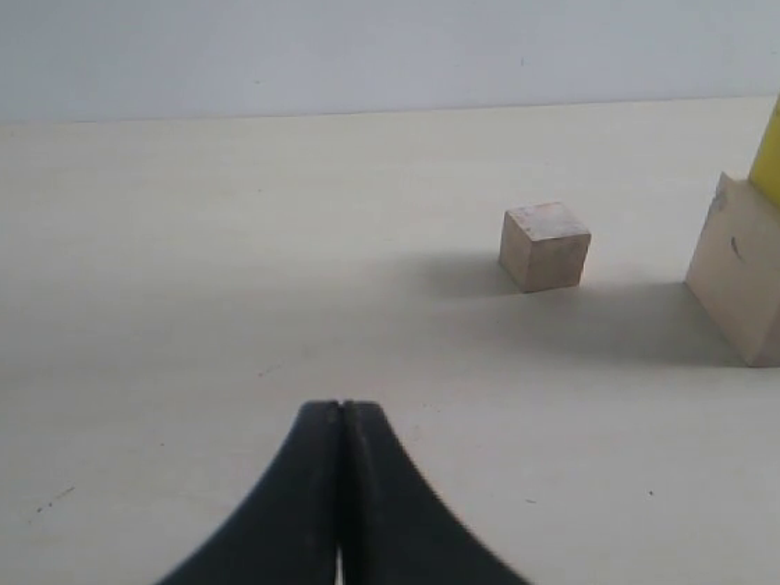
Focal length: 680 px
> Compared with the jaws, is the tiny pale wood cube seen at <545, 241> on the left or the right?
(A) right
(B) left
(A) right
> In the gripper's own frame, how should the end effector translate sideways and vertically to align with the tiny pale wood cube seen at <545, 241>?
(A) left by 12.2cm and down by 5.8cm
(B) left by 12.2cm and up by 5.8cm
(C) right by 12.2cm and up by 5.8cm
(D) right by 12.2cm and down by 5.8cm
(D) right by 12.2cm and down by 5.8cm
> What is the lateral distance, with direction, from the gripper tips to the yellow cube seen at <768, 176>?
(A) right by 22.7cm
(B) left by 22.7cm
(A) right by 22.7cm
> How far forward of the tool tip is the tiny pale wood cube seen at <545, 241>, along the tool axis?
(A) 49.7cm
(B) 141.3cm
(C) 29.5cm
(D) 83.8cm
(C) 29.5cm
